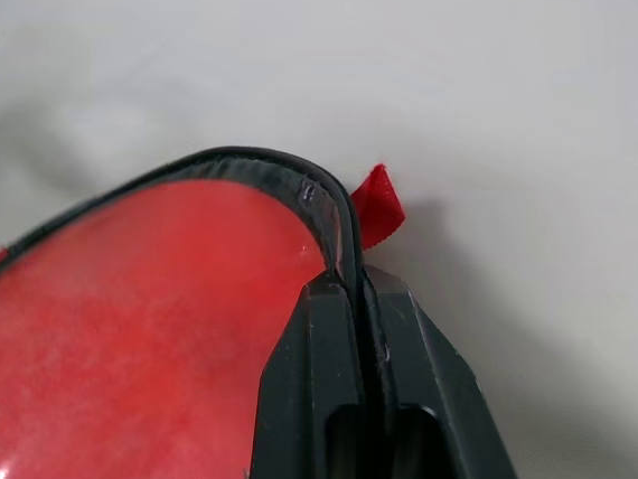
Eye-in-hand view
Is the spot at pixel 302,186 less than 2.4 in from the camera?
No.
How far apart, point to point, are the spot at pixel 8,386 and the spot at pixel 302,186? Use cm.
Just about 13.0 cm.
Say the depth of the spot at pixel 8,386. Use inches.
It's roughly 6.1 in from the lens.
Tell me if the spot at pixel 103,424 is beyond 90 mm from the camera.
Yes.
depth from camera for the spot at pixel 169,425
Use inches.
I'd say 4.6 in.
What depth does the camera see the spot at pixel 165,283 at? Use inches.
5.5 in or so.
